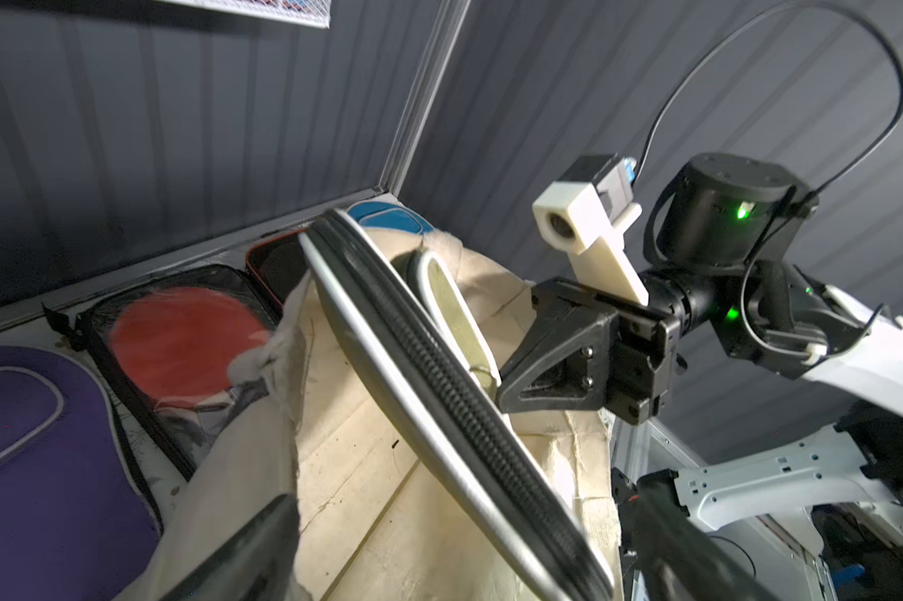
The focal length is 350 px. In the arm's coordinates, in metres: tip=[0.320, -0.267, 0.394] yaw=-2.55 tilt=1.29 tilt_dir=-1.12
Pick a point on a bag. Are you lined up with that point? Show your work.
Bag: at (60, 525)
Going straight down, the gripper lands at: (464, 508)
Error right in the picture: about -0.216 m
Error up in the picture: about 0.059 m (measured in the arm's xy plane; from this camera angle, the point appears below the landing spot)
Picture right, in the arm's axes = (cos(yaw), sin(yaw)) = (cos(-2.55), sin(-2.55)) = (-0.830, -0.558)
Picture up, in the arm's axes = (-sin(yaw), cos(yaw)) = (0.558, -0.830)
Move = error right * picture right + error up * picture up = -0.216 * (-0.830, -0.558) + 0.059 * (0.558, -0.830) = (0.212, 0.072) m
Target = tip + move = (0.320, -0.267) + (0.212, 0.072) = (0.532, -0.195) m
Length of the move = sqrt(0.212^2 + 0.072^2) = 0.224 m
Lined up (within 0.02 m)? 0.224 >= 0.02, so no
